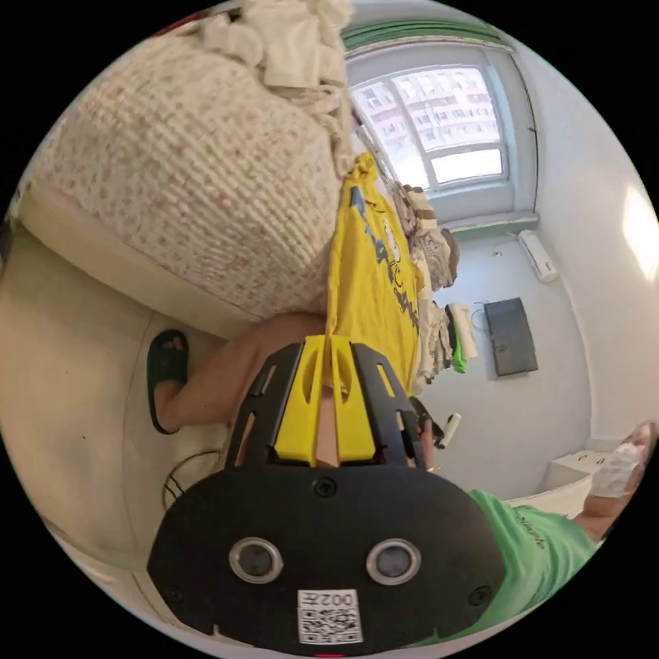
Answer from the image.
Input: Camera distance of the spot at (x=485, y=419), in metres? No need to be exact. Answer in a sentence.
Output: The depth at the spot at (x=485, y=419) is 1.8 meters.
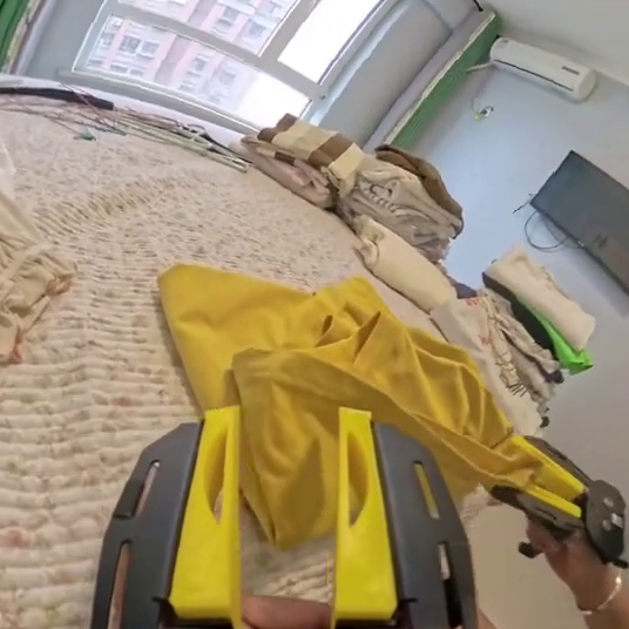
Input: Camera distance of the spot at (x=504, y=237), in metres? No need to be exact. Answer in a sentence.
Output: The depth at the spot at (x=504, y=237) is 2.3 meters.
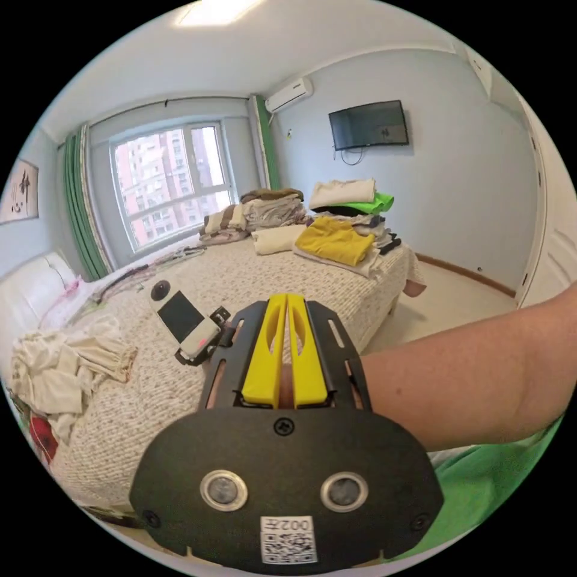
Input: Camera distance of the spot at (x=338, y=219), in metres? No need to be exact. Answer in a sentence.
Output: The depth at the spot at (x=338, y=219) is 0.7 meters.
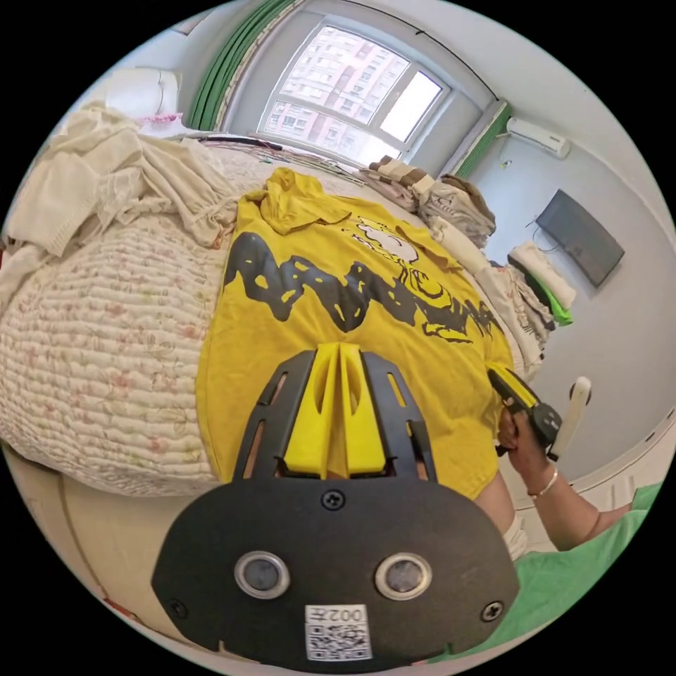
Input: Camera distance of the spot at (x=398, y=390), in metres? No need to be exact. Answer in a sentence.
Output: The depth at the spot at (x=398, y=390) is 0.1 meters.
